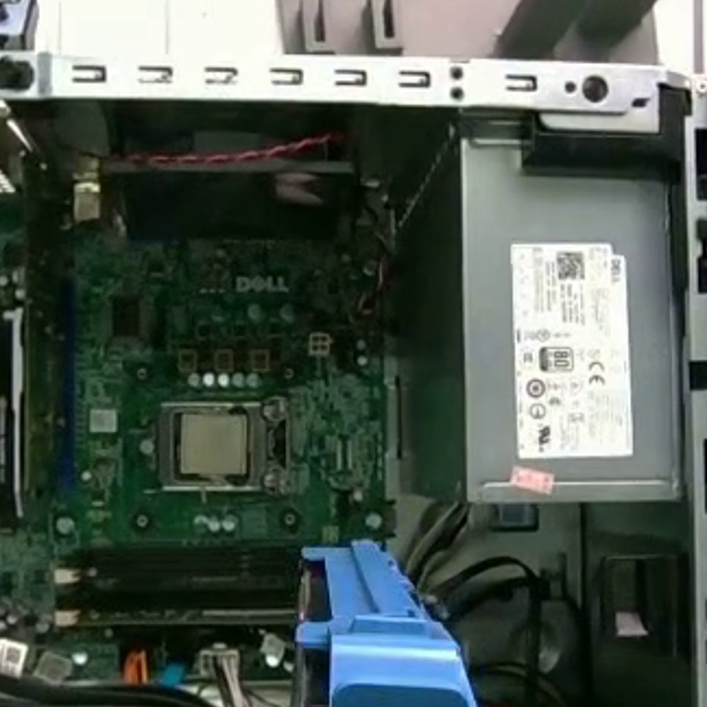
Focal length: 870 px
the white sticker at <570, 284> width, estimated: 41mm
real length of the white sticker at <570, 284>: 77mm
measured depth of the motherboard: 438mm
